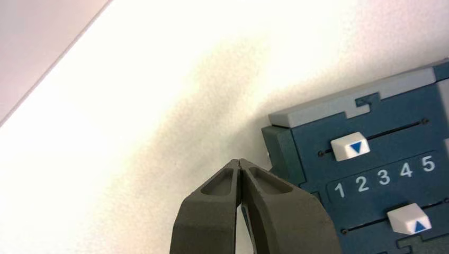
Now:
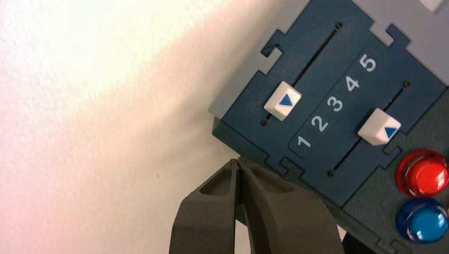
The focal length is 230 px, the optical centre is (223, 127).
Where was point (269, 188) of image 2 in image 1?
on the gripper
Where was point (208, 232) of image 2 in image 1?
on the gripper
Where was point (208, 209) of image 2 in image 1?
on the gripper
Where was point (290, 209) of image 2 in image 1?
on the gripper
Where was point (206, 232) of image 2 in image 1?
on the gripper
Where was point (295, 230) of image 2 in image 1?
on the gripper
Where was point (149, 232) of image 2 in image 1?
out of view
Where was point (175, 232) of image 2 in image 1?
on the gripper
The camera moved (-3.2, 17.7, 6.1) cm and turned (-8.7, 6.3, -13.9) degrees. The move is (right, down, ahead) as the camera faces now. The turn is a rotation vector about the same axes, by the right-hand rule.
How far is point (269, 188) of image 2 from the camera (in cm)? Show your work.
In image 1: it moves with the camera, so can't triangulate
Depth by eye ≈ 9.7 cm
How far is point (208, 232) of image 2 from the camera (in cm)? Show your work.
In image 1: it moves with the camera, so can't triangulate
Depth by eye ≈ 6.9 cm
